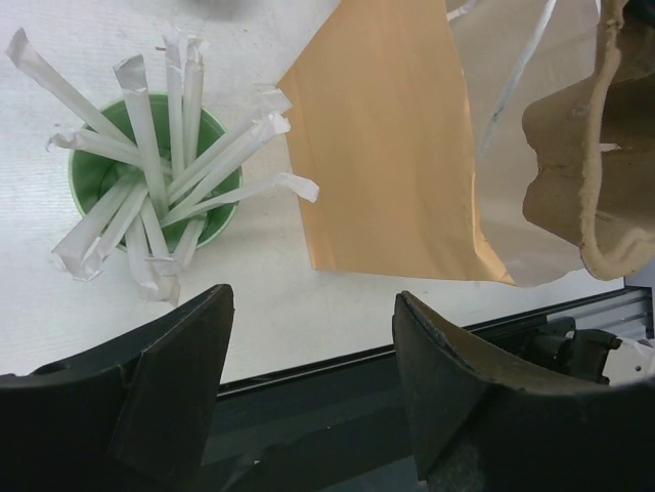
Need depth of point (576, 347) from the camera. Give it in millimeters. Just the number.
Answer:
496
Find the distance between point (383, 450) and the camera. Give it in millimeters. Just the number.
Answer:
499
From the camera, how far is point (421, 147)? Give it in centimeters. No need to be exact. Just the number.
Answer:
24
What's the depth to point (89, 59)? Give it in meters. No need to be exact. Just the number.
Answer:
0.38
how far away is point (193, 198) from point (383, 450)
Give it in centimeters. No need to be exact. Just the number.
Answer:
39
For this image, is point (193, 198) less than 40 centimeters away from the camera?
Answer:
Yes
